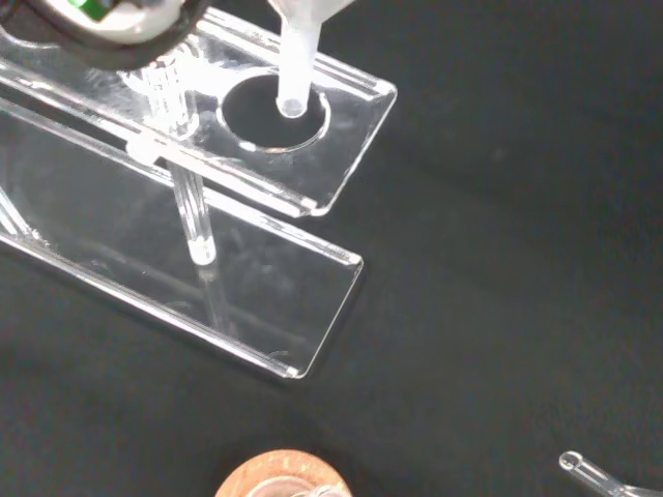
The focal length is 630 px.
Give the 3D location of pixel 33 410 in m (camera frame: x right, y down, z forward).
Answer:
(-0.177, 0.095, 0.377)

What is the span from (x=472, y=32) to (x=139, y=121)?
385 mm

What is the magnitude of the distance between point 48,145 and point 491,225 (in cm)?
33.0

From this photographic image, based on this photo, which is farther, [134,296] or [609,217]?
[609,217]

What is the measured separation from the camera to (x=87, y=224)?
440mm

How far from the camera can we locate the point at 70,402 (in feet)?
1.247

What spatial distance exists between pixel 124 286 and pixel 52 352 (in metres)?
0.059

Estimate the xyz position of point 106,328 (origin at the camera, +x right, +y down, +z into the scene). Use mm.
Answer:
(-145, 50, 404)

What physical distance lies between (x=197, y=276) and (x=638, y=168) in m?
0.344

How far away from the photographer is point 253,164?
10.11 inches

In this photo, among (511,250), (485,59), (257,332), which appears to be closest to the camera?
(257,332)

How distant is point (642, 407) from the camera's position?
39.9 centimetres

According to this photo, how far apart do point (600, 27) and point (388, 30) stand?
0.625 ft

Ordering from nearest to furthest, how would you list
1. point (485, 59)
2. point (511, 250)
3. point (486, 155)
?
point (511, 250) → point (486, 155) → point (485, 59)

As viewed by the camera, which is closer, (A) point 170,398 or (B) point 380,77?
(A) point 170,398

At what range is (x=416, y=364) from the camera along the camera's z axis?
1.324ft

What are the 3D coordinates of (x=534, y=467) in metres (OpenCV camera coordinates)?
(0.118, 0.129, 0.377)

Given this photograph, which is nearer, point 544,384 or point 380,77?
point 544,384

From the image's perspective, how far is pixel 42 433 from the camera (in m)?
0.370

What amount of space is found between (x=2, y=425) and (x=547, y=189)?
39.7 centimetres

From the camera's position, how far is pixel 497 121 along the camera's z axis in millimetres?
509

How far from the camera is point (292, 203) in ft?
0.826

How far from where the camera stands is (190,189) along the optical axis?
35.8 cm
